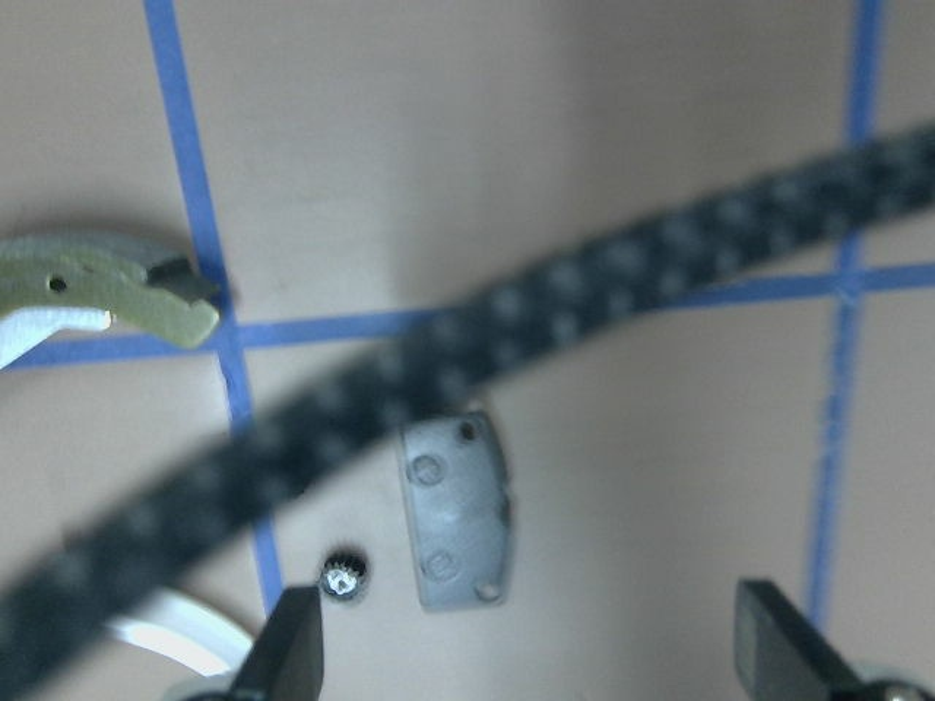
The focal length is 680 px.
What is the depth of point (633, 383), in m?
0.272
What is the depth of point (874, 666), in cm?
31.3
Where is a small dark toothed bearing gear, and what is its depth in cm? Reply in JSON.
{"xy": [342, 577], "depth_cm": 29.1}
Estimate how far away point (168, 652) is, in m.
0.276
